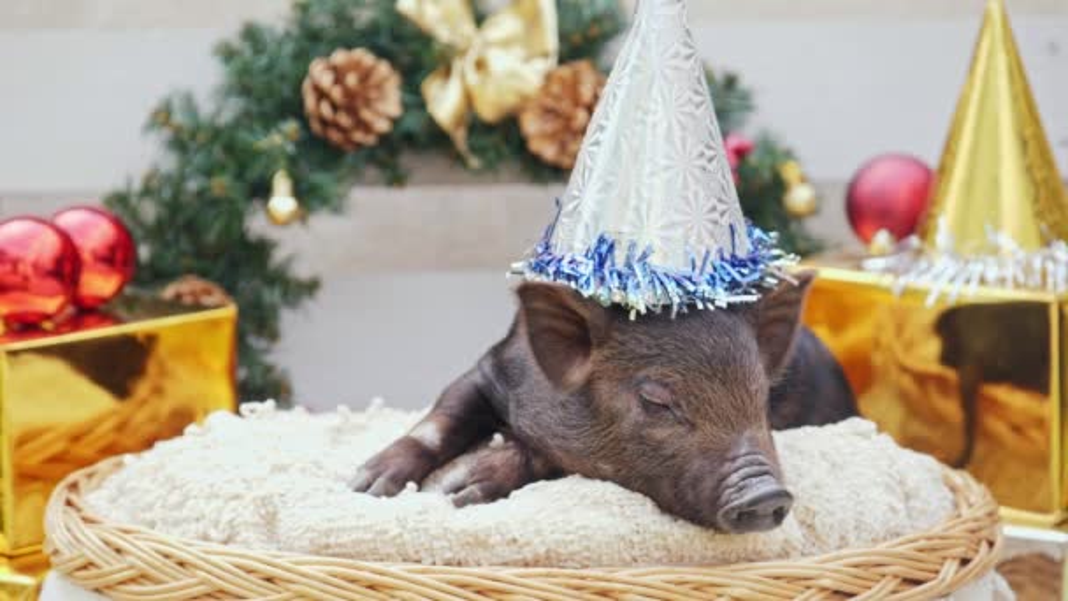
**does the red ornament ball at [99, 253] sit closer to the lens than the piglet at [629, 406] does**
No.

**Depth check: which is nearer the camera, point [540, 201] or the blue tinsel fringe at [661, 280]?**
blue tinsel fringe at [661, 280]

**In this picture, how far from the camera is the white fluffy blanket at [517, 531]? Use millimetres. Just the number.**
931

